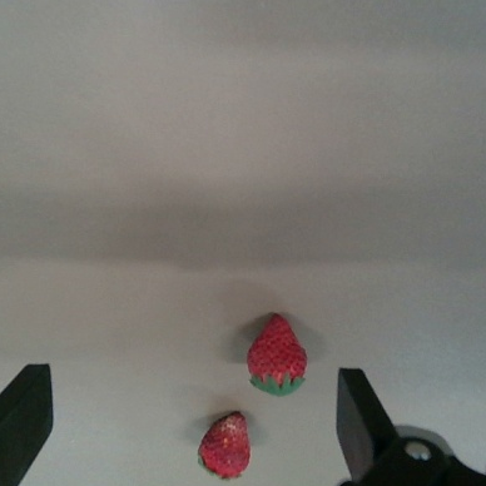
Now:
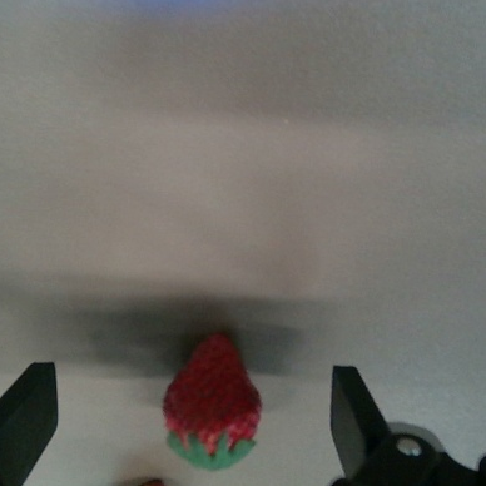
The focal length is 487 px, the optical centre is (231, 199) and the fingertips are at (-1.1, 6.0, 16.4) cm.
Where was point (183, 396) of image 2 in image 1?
[259, 355]
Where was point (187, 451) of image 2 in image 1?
[264, 385]
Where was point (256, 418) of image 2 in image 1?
[304, 365]
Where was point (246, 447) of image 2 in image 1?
[299, 381]
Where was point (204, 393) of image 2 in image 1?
[274, 351]
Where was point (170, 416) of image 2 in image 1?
[253, 365]
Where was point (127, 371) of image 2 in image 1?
[218, 340]
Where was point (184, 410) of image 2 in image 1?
[261, 361]
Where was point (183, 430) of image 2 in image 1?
[262, 372]
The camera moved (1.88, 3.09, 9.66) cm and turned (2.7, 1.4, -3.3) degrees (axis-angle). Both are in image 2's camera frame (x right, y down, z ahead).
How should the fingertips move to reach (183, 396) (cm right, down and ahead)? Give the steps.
Match in image 1: (259, 355)
Lens distortion: small
Without the rotation = (259, 355) rotated by (-2.7, -1.4, 3.3) degrees = (238, 382)
Shift in x = 238 - 183 = 55 px
Pixels from centre = 238 - 231 = 7 px
Depth = (focal length · move right - pixels from centre · move ahead) / shift = (487 · 1.88 - 7 · 9.66) / 55 = (915.56 - 67.62) / 55 = 847.94 / 55 = 15.4 cm
Right of the camera = (x - centre x) · depth / focal length = (183 - 231) · 15.4 / 487 = -1.5 cm
Down from the camera = (y - centre y) · depth / focal length = (396 - 199) · 15.4 / 487 = 6.2 cm
Offset = (right, down, depth) - fingertips = (-1.5, 6.2, 15.4) - (-1.1, 6.0, 16.4) = (-0.4, 0.2, -1.0) cm
Between the fingers? yes
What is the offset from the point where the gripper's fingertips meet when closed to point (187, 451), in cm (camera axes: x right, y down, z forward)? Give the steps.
Match in image 1: (264, 385)
Lens distortion: small
Without the rotation = (264, 385) rotated by (-2.7, -1.4, 3.3) degrees = (241, 413)
Shift in x = 241 - 187 = 54 px
Pixels from centre = 241 - 231 = 10 px
Depth = (focal length · move right - pixels from centre · move ahead) / shift = (487 · 1.88 - 10 · 9.66) / 54 = (915.56 - 96.6) / 54 = 818.96 / 54 = 15.2 cm
Right of the camera = (x - centre x) · depth / focal length = (187 - 231) · 15.2 / 487 = -1.4 cm
Down from the camera = (y - centre y) · depth / focal length = (451 - 199) · 15.2 / 487 = 7.9 cm
Offset = (right, down, depth) - fingertips = (-1.4, 7.9, 15.2) - (-1.1, 6.0, 16.4) = (-0.3, 1.9, -1.2) cm
Between the fingers? no
